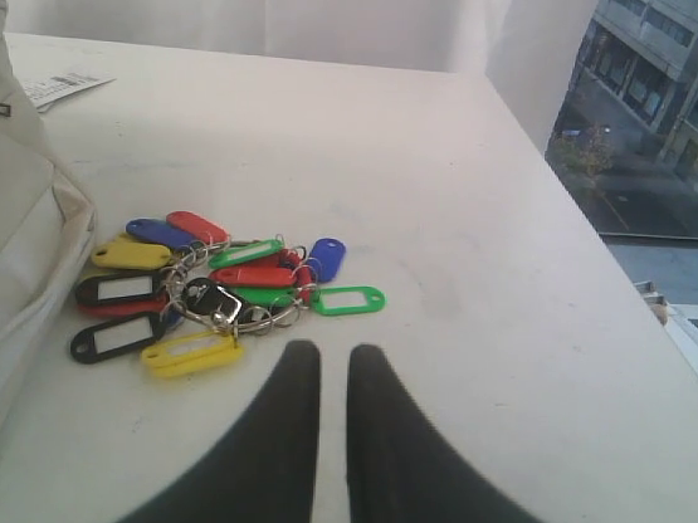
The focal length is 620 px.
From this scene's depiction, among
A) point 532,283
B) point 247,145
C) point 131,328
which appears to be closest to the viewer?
point 131,328

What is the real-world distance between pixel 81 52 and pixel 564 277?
52.7 cm

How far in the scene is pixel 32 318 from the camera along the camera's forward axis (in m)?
0.299

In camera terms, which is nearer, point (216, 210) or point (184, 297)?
point (184, 297)

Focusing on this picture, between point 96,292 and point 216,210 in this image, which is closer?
point 96,292

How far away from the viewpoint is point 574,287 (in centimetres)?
41.7

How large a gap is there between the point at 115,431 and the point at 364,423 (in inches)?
9.06

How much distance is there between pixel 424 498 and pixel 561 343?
0.323 meters

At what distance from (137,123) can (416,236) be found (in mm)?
266

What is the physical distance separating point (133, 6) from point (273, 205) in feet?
1.339

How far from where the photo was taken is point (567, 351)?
36.8 centimetres

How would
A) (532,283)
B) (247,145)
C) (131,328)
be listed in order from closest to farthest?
(131,328) < (532,283) < (247,145)

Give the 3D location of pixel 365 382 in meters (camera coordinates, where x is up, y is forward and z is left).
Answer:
(-0.019, 0.100, -0.003)

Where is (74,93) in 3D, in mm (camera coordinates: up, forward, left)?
(153, 556, 250)

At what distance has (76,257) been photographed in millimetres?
342

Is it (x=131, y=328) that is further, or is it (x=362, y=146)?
(x=362, y=146)

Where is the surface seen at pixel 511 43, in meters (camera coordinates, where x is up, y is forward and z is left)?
(0.272, 0.766, -0.202)

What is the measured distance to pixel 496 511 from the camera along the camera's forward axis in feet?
0.229

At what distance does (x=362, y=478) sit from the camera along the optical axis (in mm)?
93

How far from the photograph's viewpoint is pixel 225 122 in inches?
21.64

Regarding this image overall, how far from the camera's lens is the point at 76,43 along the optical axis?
653 millimetres

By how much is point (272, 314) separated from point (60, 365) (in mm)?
110

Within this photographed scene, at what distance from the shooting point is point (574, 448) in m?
0.314
